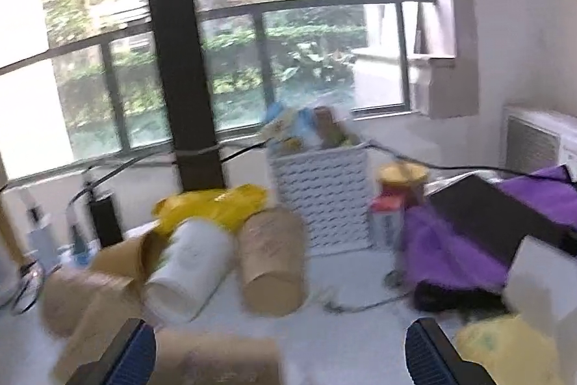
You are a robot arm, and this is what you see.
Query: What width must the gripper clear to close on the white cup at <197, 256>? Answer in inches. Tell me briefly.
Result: For the white cup at <197, 256>, the width is 2.3in.
